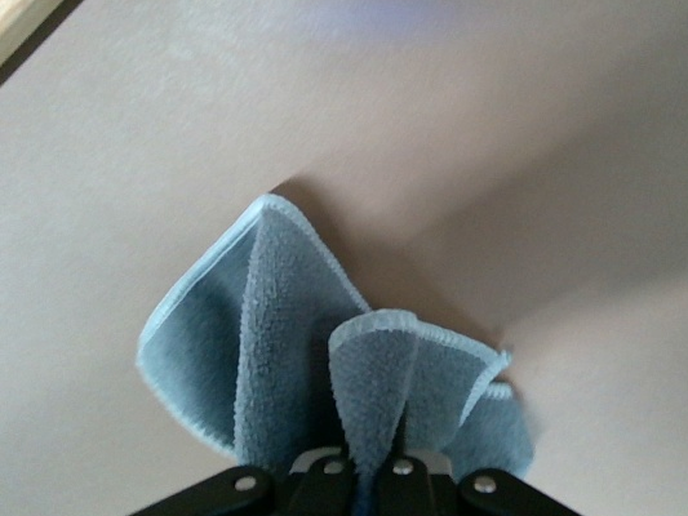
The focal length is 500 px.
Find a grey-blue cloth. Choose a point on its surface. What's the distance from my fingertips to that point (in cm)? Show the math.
Where the fingertips would meet: at (383, 430), depth: about 16.4 cm
Grey-blue cloth: at (265, 352), depth: about 15.6 cm
Forward = object depth - fingertip depth = 15.6 - 16.4 = -0.8 cm
Right of the fingertips: about -3.6 cm
Down from the fingertips: about -2.7 cm
Total distance = sqrt(forward^2 + right^2 + down^2) = sqrt((-0.8)^2 + (-3.6)^2 + (-2.7)^2) = 4.6 cm
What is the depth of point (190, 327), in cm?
19.6
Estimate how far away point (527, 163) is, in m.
0.174
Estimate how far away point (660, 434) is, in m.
0.234
